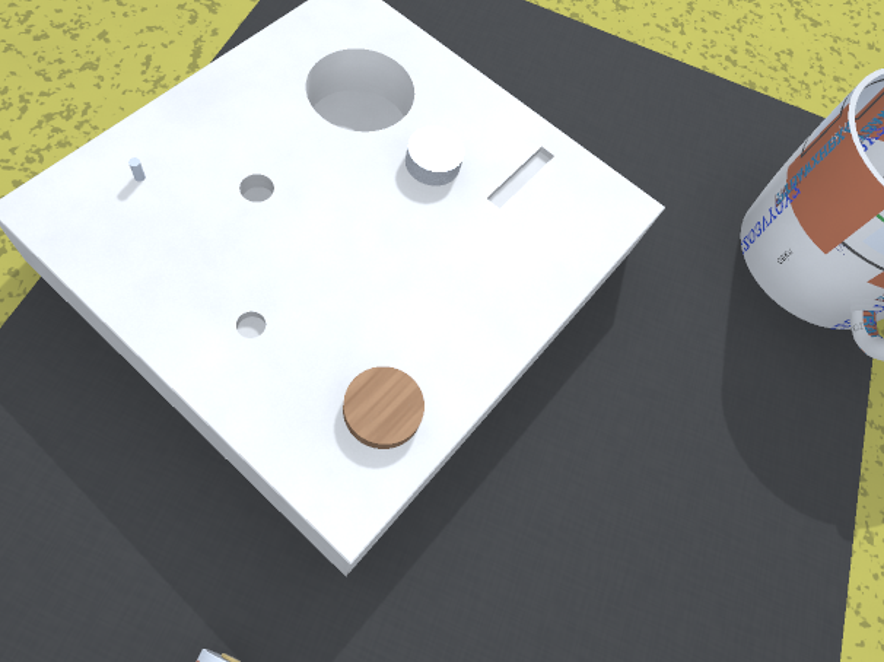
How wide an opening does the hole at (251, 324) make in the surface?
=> 1.1cm
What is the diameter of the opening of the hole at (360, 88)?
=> 5.1cm
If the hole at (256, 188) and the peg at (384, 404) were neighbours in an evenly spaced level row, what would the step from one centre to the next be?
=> 11.1cm
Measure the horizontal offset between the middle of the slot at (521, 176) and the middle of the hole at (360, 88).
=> 8.6cm
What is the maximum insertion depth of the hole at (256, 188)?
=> 0.9cm
